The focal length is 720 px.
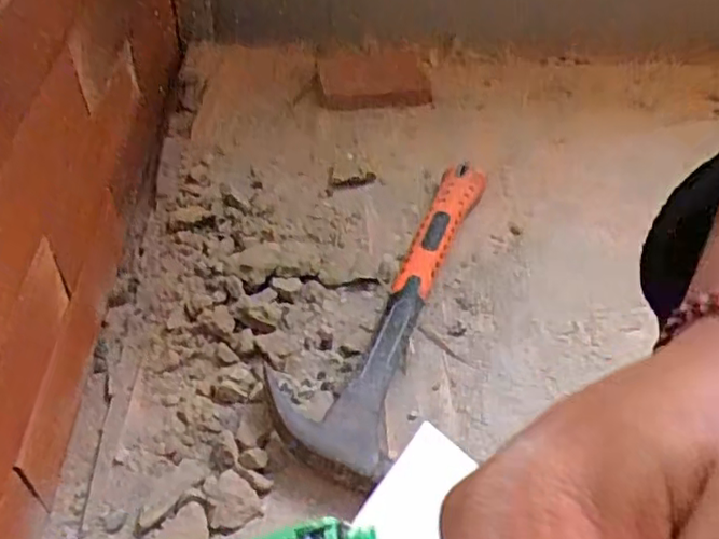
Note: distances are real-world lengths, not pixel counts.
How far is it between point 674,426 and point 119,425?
0.41m

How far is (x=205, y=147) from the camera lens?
0.64m

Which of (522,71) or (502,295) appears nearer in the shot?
(502,295)

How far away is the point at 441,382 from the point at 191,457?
17.5 centimetres

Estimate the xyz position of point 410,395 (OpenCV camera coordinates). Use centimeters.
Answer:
(3.5, 8.6, 49.1)

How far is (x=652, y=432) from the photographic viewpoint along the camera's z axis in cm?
12.2

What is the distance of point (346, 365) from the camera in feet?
1.65

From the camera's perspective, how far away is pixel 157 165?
1.998 feet

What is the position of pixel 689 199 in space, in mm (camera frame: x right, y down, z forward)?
(101, -21, 219)

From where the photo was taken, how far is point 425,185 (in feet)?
2.11

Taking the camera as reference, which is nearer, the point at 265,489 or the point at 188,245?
the point at 265,489

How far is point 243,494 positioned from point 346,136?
0.38 meters

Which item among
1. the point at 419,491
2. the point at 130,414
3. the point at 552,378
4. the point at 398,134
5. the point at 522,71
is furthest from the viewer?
the point at 522,71

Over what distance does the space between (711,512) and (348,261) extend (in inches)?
17.91

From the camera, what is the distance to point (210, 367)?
49.0 cm

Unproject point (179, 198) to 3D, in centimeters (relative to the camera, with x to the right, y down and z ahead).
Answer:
(-15.0, -5.9, 59.8)

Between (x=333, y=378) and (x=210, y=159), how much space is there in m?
0.24

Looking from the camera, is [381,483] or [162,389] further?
[162,389]

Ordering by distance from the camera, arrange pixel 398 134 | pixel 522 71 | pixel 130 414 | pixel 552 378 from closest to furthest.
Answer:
pixel 130 414 → pixel 552 378 → pixel 398 134 → pixel 522 71

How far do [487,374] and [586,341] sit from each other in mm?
83

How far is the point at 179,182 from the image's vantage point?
612mm

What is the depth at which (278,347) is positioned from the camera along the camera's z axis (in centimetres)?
49.9

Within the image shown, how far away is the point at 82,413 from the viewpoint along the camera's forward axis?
1.583ft
